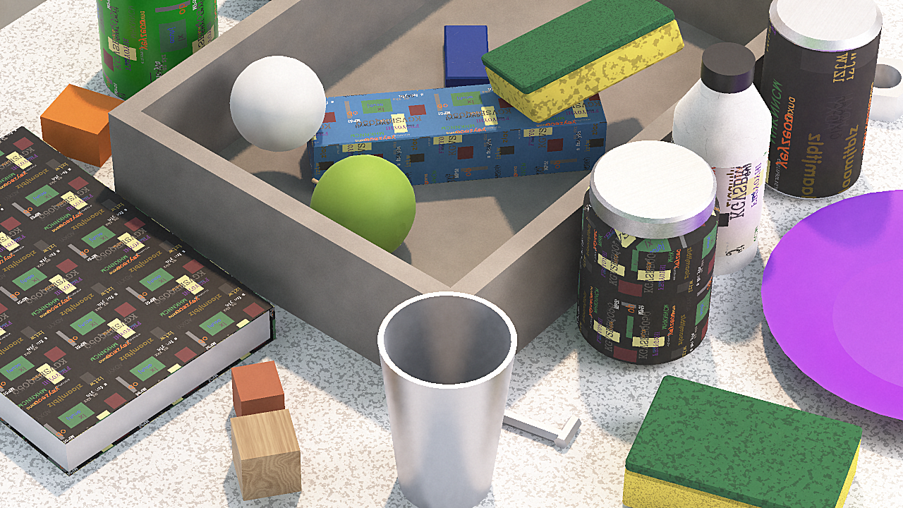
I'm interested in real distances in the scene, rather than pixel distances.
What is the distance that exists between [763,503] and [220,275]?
0.34m

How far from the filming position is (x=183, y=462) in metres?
1.54

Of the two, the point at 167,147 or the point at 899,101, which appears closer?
the point at 167,147

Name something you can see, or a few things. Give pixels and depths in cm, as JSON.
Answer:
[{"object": "ball", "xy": [278, 104], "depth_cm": 164.3}, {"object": "cup", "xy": [446, 417], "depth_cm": 145.2}]

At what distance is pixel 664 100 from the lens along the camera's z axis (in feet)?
5.81

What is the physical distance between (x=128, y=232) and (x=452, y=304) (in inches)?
9.56

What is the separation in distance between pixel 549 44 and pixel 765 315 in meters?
0.21

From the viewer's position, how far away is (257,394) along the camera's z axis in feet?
5.04

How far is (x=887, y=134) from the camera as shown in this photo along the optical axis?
1.75 m

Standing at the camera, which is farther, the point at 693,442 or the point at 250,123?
the point at 250,123

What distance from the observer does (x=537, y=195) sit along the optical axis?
170.2 cm

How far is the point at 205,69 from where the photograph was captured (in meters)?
1.68

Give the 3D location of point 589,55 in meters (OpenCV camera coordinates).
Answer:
(0.081, -0.116, 1.654)

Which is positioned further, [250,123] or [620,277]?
[250,123]

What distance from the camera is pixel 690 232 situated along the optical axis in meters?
1.54

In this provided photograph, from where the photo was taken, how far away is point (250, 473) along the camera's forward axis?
1.50m

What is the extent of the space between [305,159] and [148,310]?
18.1 centimetres

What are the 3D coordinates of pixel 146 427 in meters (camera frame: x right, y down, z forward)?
(-0.168, 0.096, 1.558)
